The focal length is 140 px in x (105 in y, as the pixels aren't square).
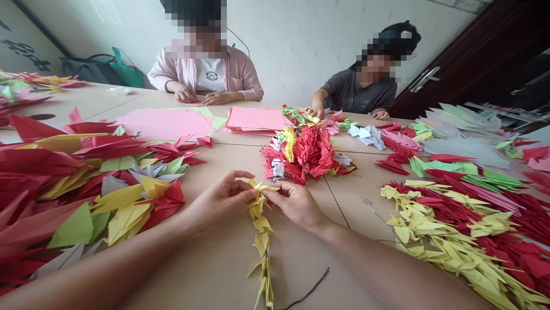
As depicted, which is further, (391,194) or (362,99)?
(362,99)

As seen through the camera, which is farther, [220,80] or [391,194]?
[220,80]

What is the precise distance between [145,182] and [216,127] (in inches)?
12.84

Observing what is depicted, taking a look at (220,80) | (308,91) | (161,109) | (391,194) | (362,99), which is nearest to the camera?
(391,194)

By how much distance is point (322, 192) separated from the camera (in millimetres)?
324

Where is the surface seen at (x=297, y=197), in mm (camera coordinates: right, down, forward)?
(44, 89, 218)

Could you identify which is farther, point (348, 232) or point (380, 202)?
point (380, 202)

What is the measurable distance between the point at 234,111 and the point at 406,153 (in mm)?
709

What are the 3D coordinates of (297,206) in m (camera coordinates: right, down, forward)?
(0.041, 0.102, 0.206)

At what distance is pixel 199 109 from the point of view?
0.581 metres

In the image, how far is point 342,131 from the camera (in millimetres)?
625

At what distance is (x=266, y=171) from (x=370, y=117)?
3.048 feet

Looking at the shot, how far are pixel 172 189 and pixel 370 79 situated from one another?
3.574 ft

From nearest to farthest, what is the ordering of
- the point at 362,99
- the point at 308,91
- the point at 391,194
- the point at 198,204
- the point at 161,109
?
1. the point at 198,204
2. the point at 391,194
3. the point at 161,109
4. the point at 362,99
5. the point at 308,91

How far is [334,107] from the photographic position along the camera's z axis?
3.286 ft

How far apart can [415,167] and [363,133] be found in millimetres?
223

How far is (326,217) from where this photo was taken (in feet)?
0.703

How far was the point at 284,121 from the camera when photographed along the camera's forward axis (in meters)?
0.548

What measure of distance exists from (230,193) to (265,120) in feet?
1.299

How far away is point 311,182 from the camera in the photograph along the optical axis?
340 mm

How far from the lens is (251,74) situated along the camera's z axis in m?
0.745

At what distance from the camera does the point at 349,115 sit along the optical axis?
853mm

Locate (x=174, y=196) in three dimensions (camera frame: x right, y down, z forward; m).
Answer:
(-0.174, 0.098, 0.243)
